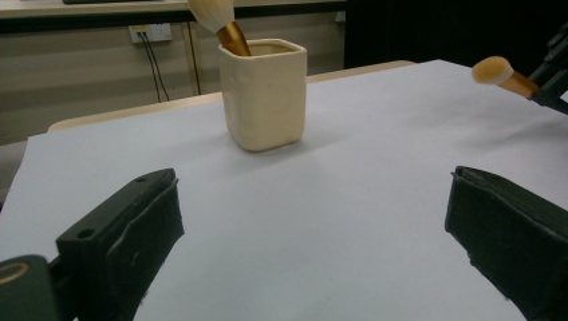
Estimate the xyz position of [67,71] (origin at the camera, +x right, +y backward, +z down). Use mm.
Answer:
(-900, -1197, -371)

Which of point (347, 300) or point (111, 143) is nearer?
point (347, 300)

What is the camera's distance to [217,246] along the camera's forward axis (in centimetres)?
22.5

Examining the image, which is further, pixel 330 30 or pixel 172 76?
pixel 330 30

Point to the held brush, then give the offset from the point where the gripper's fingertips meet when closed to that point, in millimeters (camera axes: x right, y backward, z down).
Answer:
(500, 72), offset (227, -202, -104)

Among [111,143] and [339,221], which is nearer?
[339,221]

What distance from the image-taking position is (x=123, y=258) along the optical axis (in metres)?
0.063

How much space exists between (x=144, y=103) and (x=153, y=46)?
27.7cm

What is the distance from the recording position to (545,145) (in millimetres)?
352

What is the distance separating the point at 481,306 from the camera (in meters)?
0.183

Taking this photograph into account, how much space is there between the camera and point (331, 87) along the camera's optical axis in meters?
0.530

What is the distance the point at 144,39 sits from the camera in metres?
1.282

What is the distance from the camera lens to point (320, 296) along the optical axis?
0.190 meters

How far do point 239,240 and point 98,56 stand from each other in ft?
4.443

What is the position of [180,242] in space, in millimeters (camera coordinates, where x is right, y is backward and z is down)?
(-82, -228, 65)

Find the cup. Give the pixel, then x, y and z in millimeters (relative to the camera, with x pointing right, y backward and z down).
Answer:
[263,92], at (-22, -298, -69)

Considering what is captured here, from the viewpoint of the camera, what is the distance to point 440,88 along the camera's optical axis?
20.47 inches

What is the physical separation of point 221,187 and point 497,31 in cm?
124.3

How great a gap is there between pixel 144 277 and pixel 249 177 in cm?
23.0
